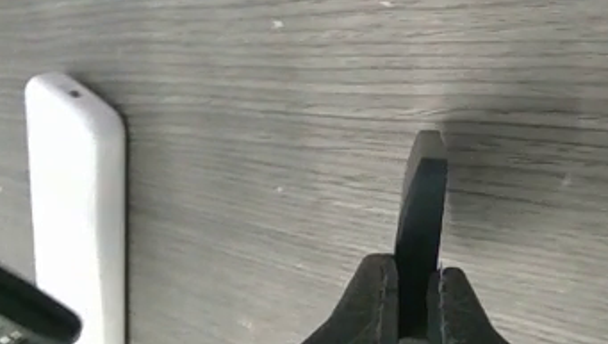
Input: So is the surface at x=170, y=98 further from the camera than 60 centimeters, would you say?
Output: No.
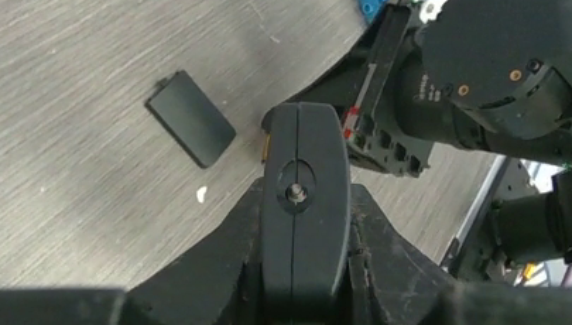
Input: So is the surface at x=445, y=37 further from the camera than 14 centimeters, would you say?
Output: Yes.
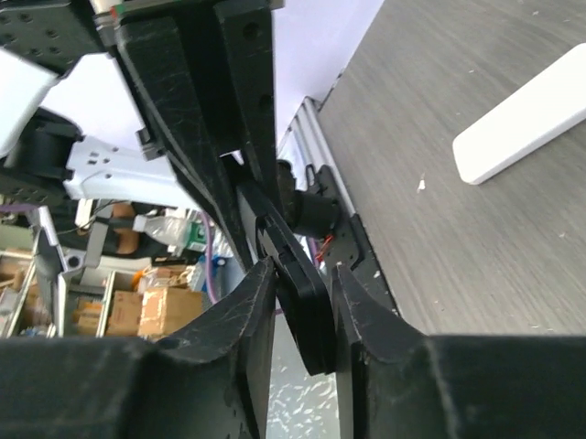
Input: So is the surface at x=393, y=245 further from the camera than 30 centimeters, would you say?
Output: Yes.
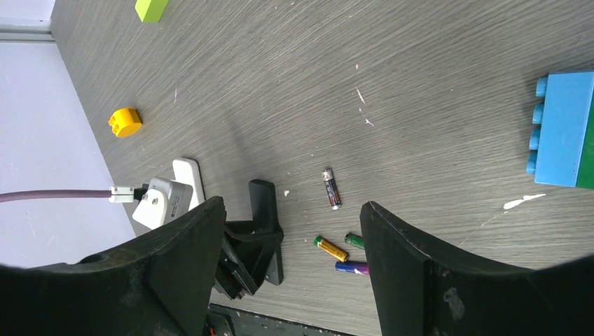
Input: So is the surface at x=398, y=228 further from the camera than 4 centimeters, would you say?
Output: Yes.
